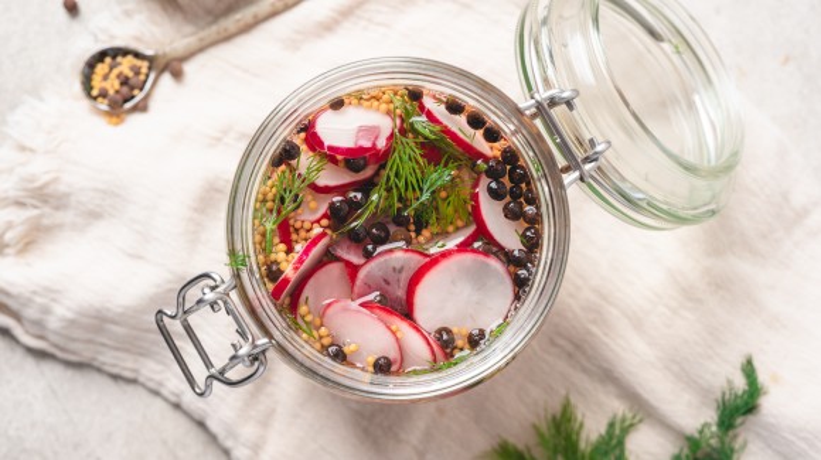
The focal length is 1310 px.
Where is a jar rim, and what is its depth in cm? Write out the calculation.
Location: (510, 129)
Edge pixels: (371, 61), (431, 398)
Size in pixels = √((431 - 371)² + (398 - 61)²) = 342 px
Real size ≈ 9.8 cm
Distance = focal length × real size / size in pixels = 1310 × 9.8 / 342 = 37.5 cm
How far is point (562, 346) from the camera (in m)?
0.437
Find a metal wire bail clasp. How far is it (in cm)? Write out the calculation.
Location: (241, 347)
Edge pixels: (186, 283), (242, 384)
Size in pixels = √((242 - 186)² + (384 - 283)²) = 115 px
Real size ≈ 3.2 cm
Distance = focal length × real size / size in pixels = 1310 × 3.2 / 115 = 36.5 cm
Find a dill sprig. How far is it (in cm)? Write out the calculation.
Location: (289, 194)
Edge pixels: (265, 252), (314, 154)
Size in pixels = √((314 - 265)² + (252 - 154)²) = 110 px
Real size ≈ 3.2 cm
Distance = focal length × real size / size in pixels = 1310 × 3.2 / 110 = 38.1 cm
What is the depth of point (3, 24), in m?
0.460
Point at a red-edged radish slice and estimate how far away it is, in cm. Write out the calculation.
Location: (460, 290)
Edge pixels: (408, 297), (513, 285)
Size in pixels = √((513 - 408)² + (297 - 285)²) = 106 px
Real size ≈ 3.0 cm
Distance = focal length × real size / size in pixels = 1310 × 3.0 / 106 = 37.1 cm
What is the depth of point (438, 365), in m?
0.370
